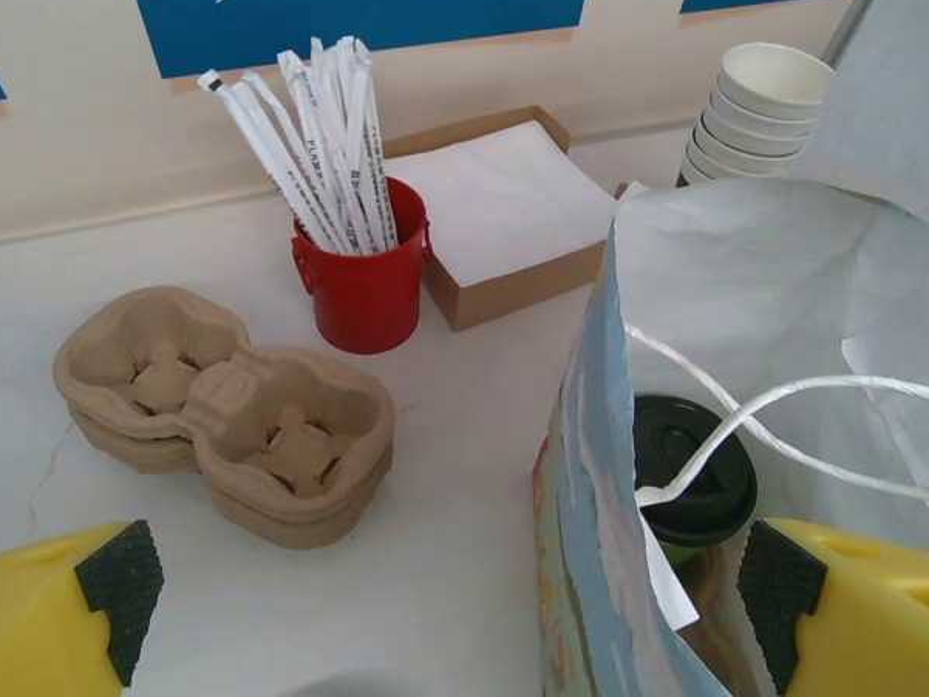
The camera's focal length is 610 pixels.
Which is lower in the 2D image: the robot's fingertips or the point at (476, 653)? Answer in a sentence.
The point at (476, 653) is lower in the 2D image.
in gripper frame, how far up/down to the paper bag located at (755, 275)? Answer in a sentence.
In the tool frame, the vertical correction needed to align with the paper bag located at (755, 275) is 3.0 centimeters down.
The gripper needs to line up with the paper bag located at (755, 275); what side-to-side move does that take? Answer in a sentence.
The arm's lateral step to align the jaws with the paper bag is 14.7 centimeters to the right.
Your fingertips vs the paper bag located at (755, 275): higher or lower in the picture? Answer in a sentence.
The fingertips are lower in the picture.
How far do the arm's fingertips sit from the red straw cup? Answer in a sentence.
The red straw cup sits 37.1 centimeters from the gripper's fingertips.
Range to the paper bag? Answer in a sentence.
From where the picture was taken, the paper bag is about 28.4 centimeters away.
